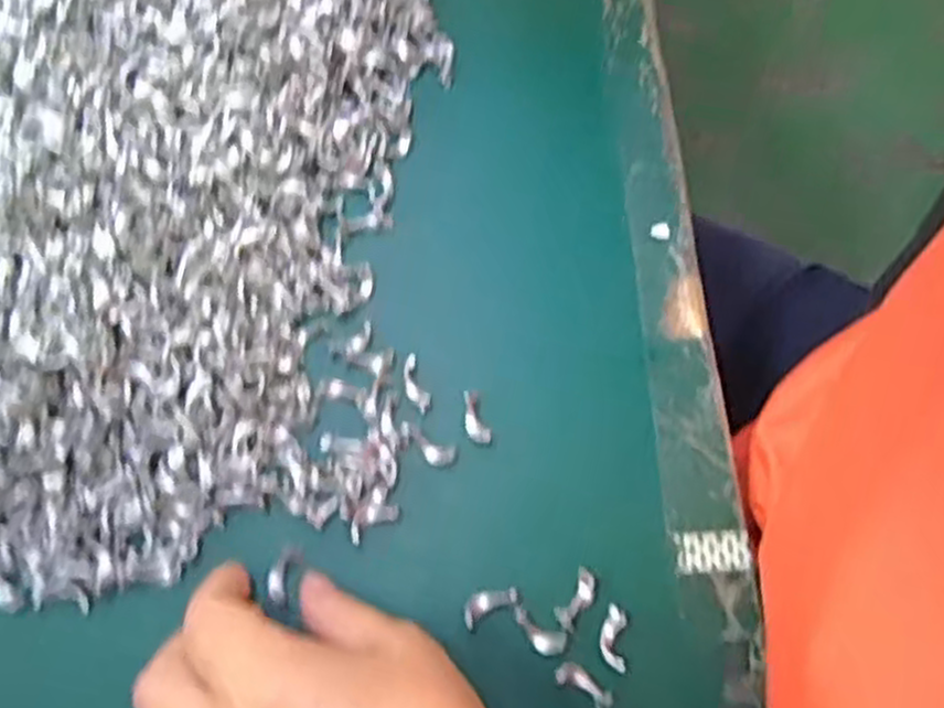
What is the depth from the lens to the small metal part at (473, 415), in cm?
32.8
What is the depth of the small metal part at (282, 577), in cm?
31.0
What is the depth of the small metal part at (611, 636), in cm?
30.5
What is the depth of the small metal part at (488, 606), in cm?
30.8
